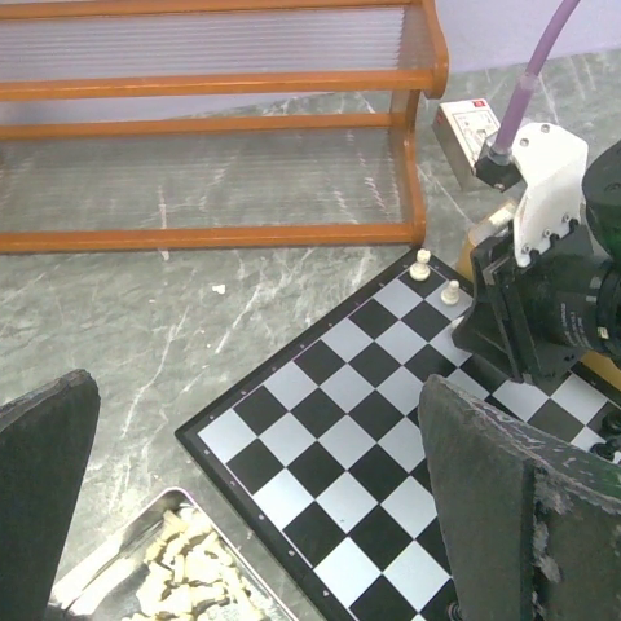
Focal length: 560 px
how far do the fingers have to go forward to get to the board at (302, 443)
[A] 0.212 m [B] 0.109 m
B
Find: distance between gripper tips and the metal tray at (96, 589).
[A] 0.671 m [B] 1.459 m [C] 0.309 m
C
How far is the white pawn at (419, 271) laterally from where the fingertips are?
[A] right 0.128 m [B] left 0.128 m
A
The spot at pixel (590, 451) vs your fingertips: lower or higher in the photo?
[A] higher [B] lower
B
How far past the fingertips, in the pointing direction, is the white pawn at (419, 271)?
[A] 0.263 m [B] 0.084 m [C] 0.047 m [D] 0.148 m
A
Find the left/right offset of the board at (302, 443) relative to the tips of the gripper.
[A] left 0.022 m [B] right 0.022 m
B
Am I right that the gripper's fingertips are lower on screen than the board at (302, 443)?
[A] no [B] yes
A
